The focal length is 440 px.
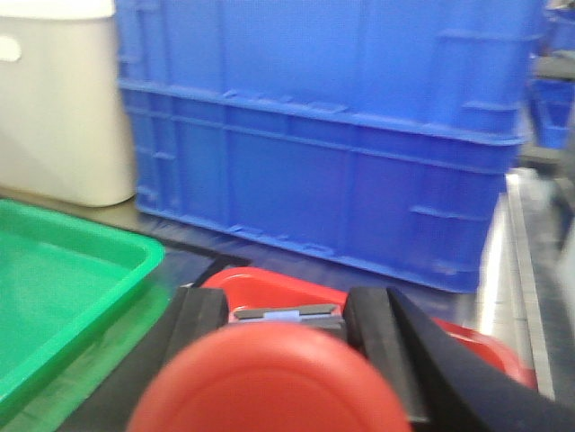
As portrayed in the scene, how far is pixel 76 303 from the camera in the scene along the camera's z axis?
404mm

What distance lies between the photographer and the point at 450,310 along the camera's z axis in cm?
41.9

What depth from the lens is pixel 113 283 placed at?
0.43m

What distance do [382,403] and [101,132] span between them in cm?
52.1

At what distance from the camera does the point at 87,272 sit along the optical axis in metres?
0.45

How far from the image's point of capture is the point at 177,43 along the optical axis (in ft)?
1.47

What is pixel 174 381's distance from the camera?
0.227 feet

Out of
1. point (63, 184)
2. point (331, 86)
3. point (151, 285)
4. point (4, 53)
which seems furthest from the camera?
point (63, 184)

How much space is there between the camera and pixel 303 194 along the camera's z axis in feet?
1.52

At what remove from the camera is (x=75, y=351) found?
350 millimetres

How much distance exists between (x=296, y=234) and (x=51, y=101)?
31.1 centimetres

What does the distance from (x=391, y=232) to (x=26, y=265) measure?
36.8cm

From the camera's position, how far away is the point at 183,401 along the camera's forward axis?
67mm

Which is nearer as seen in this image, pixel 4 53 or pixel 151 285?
pixel 151 285

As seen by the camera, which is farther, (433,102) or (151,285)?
(151,285)

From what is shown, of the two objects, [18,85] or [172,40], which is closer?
[172,40]

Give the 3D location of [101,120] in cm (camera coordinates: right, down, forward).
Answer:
(-21.4, -9.4, 51.4)

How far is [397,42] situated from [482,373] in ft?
1.11

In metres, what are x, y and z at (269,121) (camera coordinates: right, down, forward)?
(-0.019, -0.081, 0.442)

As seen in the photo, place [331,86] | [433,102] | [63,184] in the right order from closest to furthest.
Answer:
[433,102], [331,86], [63,184]

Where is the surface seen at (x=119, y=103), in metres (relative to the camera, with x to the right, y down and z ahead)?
(-0.195, -0.115, 0.519)

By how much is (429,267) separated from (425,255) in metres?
0.01

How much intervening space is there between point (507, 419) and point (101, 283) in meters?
0.43
